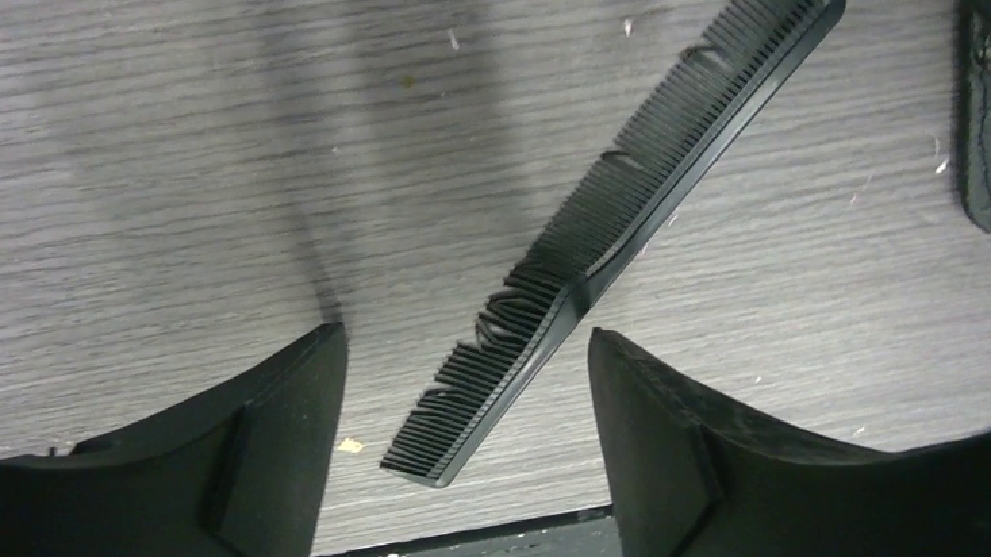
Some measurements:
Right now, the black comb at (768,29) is 0.10 m from the gripper tips.
